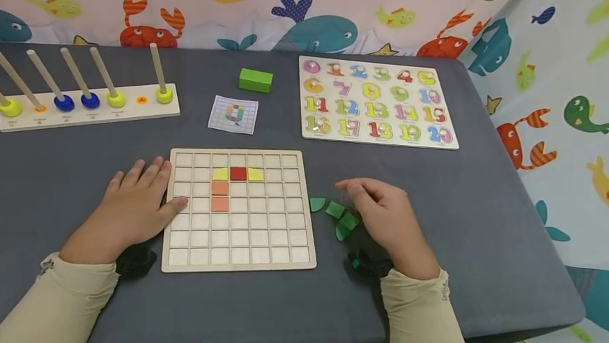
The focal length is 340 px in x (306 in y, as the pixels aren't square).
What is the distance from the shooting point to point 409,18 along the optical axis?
71.4 centimetres

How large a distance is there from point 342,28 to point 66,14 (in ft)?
1.73

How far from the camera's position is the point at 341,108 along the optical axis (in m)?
0.67

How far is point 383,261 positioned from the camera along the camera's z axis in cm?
48.7

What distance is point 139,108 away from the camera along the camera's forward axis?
575mm

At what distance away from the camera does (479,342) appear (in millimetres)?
739

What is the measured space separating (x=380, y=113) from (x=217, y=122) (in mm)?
316

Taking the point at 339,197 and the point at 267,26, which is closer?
the point at 339,197

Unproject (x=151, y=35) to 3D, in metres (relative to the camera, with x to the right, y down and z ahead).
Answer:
(-0.302, -0.299, 0.643)

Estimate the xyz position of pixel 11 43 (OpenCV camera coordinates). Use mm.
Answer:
(-589, -287, 616)

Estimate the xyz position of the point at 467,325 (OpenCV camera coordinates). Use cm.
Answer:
(23.5, 25.0, 52.4)

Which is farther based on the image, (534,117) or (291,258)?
(534,117)

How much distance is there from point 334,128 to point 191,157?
267 mm

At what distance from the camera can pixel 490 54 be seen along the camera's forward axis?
2.751 ft

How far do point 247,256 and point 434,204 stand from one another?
0.34 meters

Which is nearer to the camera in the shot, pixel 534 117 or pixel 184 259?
pixel 184 259

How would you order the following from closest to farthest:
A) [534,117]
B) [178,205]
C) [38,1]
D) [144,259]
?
1. [144,259]
2. [178,205]
3. [38,1]
4. [534,117]

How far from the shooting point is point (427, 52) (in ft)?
2.64

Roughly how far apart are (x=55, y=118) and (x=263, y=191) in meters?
0.38

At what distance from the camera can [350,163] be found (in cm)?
60.9

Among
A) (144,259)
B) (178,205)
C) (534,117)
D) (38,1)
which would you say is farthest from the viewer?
(534,117)

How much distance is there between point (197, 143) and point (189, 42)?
268mm

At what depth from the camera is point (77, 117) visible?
0.53m
